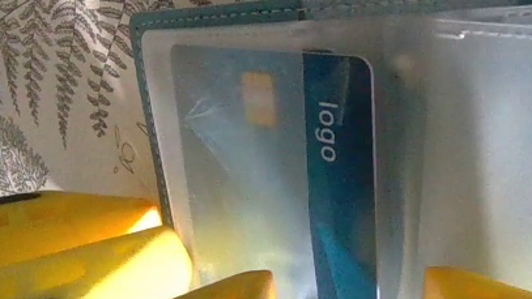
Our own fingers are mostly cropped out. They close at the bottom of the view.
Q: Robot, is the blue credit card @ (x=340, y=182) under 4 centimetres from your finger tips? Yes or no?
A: yes
